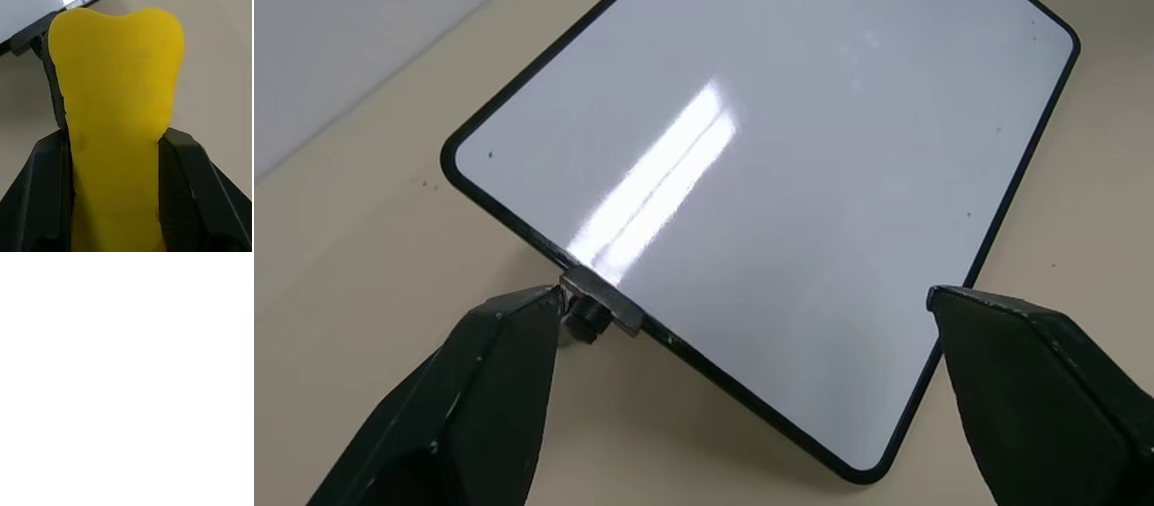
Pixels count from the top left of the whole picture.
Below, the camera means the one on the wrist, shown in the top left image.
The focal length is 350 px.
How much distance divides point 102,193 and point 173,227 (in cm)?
1.9

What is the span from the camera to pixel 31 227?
6.3 cm

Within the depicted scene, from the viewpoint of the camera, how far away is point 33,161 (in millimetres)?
77

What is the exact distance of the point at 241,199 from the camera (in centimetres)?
7.3

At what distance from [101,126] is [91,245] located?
0.030m

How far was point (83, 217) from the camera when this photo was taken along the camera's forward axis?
3.44 inches

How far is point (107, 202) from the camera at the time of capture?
3.47 inches

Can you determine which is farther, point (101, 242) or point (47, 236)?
point (101, 242)

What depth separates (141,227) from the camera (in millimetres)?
90

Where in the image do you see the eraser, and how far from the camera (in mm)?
(118, 137), 87 mm

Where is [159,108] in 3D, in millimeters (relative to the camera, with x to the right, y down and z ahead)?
(8, -4, 89)

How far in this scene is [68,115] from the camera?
8.5 centimetres

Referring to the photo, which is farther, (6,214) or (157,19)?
(157,19)

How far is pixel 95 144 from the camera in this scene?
8.6cm

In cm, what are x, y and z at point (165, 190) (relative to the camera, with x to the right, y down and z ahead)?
(0.9, 1.5, 8.6)

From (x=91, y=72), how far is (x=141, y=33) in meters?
0.017
